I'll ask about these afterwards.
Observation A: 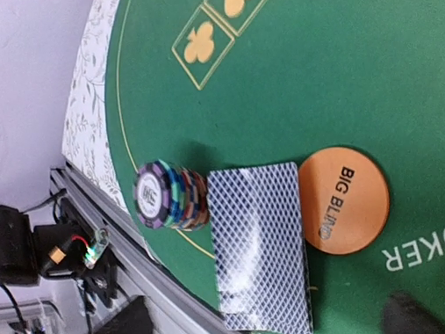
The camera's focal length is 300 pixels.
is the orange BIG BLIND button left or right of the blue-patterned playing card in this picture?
right

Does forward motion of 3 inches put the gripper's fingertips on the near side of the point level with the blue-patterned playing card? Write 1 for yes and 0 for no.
0

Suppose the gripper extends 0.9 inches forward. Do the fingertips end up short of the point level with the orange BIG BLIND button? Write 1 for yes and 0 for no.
1

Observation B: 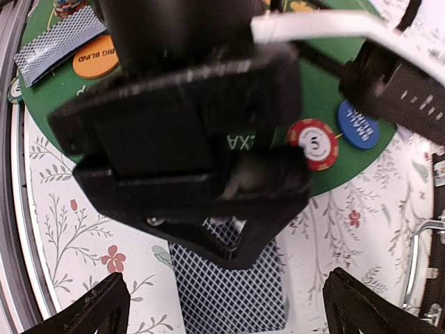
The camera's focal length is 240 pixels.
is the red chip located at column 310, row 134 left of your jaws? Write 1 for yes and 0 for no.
0

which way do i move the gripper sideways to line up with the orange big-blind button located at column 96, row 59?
left

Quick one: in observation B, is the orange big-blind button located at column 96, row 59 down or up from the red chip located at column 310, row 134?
up

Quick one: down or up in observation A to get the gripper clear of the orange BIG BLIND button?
down

